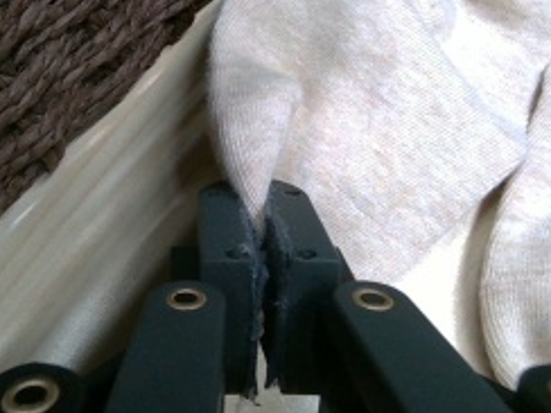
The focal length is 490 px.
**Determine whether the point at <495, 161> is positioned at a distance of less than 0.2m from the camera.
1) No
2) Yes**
2

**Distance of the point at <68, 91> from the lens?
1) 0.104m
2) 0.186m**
1

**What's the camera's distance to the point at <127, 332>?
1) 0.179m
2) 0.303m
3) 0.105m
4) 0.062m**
3

